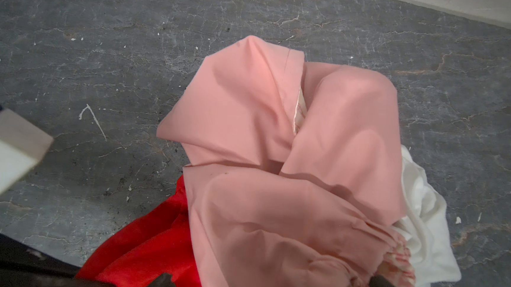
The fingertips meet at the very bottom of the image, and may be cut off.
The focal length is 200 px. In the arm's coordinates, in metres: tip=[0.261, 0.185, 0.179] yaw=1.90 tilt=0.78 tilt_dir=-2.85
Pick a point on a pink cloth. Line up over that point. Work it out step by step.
Pink cloth: pixel (296, 202)
Going straight down, the gripper lands at: (264, 254)
Gap right in the picture: about 0.022 m
Gap up in the picture: about 0.043 m
Picture right, in the arm's axes = (cos(yaw), sin(yaw)) = (cos(1.90), sin(1.90)) = (-0.323, 0.946)
Picture up, in the arm's axes = (-sin(yaw), cos(yaw)) = (-0.946, -0.323)
Move = gap right * picture right + gap up * picture up = 0.022 * (-0.323, 0.946) + 0.043 * (-0.946, -0.323) = (-0.048, 0.007) m
New position = tip + move = (0.261, 0.185) + (-0.048, 0.007) = (0.213, 0.192) m
Distance to move = sqrt((-0.048)^2 + 0.007^2) = 0.049 m
Lined up already (within 0.02 m)? 0.049 >= 0.02, so no
